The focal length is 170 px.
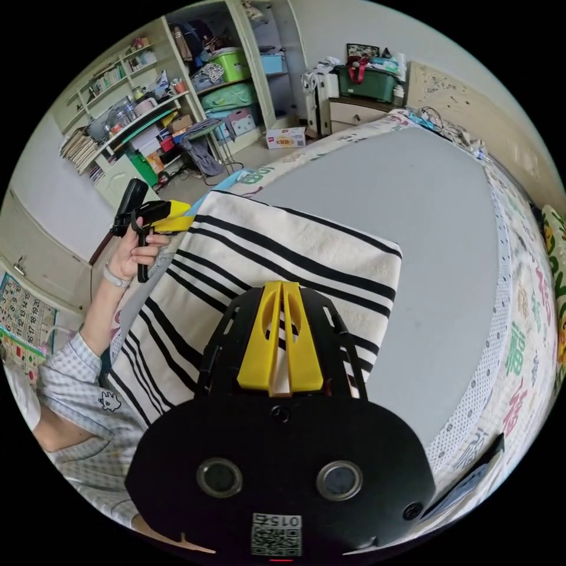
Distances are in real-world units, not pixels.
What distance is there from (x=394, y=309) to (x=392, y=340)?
3.9cm

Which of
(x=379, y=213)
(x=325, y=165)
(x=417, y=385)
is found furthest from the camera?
(x=325, y=165)

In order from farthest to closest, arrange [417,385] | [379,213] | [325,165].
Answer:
1. [325,165]
2. [379,213]
3. [417,385]

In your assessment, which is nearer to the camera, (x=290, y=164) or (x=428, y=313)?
(x=428, y=313)

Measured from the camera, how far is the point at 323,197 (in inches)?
11.56

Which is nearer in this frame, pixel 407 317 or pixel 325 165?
pixel 407 317

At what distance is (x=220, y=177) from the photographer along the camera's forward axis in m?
1.55

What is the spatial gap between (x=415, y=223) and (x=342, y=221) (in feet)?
0.47

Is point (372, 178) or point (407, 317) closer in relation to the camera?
point (407, 317)

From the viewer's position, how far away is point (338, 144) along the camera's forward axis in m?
0.45

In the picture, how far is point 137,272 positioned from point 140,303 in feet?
0.21

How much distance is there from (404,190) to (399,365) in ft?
1.16

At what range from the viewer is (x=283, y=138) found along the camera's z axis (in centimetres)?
148.7

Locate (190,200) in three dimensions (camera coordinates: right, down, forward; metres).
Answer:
(-0.968, -0.921, 1.483)

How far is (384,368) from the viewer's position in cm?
16.2

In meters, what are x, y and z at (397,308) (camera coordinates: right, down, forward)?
(0.151, 0.028, 0.185)

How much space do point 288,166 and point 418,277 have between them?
41.6cm

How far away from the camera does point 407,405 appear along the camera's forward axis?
13.3 cm

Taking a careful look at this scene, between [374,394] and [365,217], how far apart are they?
0.27 m

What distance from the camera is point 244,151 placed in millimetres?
1742

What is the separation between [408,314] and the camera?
0.590 feet

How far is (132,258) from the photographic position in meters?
0.24

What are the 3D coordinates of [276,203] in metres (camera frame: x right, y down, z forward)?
(-0.010, -0.164, 0.303)
